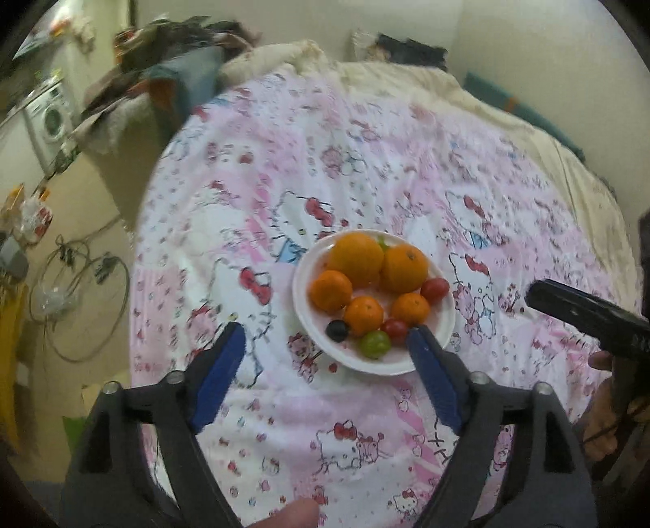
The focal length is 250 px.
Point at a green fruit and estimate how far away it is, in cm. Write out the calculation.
Location: (375, 344)
Edges: (361, 354), (387, 335)
Size in the image = sqrt((387 - 361)**2 + (354 - 335)**2) = 32 px
Physical size ~ 3.2 cm
Distance = focal length * physical size / size in the image = 250 * 3.2 / 32 = 25.0 cm
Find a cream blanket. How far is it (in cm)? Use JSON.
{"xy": [406, 77], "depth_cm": 96.5}
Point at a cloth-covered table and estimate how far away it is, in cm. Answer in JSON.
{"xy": [284, 163], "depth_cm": 41.0}
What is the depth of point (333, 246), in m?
0.292
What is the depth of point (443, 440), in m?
0.192
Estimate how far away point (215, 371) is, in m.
0.076
